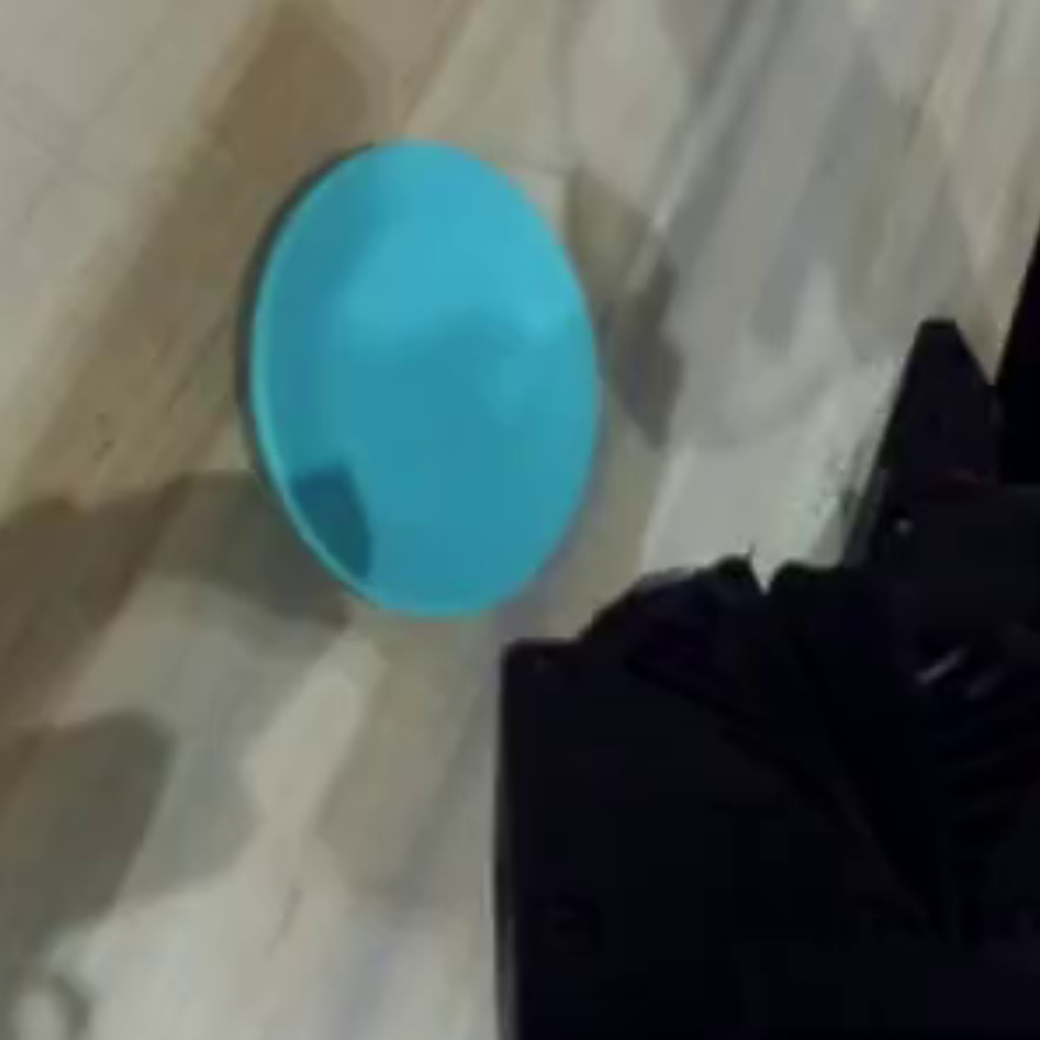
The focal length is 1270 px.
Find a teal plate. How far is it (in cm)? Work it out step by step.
Pixel: (421, 341)
Endpoints: (421, 145), (421, 614)
Apparent size = 614 − 145 = 469 px
Real size ≈ 11.3 cm
Depth = focal length × real size / apparent size = 1270 × 11.3 / 469 = 30.6 cm
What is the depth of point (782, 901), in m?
0.128
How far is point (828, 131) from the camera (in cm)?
46.0
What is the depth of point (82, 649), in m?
0.251
